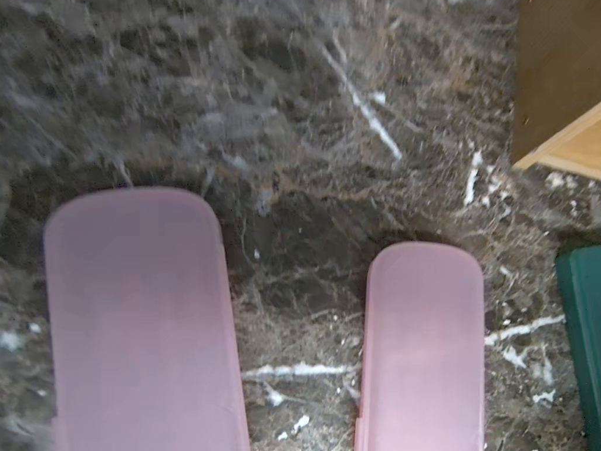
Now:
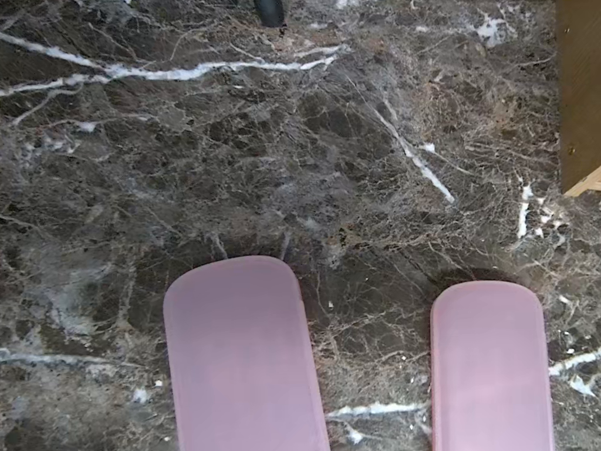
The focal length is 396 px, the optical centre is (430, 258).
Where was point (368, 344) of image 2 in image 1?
[296, 300]
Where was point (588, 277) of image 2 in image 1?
[530, 251]
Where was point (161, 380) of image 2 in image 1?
[38, 324]
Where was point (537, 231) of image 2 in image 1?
[484, 199]
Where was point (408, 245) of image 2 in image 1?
[349, 198]
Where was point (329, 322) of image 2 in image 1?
[254, 273]
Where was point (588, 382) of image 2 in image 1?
[521, 354]
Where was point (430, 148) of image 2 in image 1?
[380, 98]
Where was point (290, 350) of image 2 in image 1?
[205, 300]
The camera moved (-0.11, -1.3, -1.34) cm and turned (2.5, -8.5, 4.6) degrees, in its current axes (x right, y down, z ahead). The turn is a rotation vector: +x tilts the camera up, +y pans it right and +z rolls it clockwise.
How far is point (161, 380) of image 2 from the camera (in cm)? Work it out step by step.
In image 1: (38, 324)
Lens distortion: small, but non-square pixels can throw off triangulation
Depth by eye: about 23.1 cm
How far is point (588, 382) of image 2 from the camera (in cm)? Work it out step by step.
In image 1: (521, 354)
Lens distortion: small, but non-square pixels can throw off triangulation
Depth by eye: about 27.1 cm
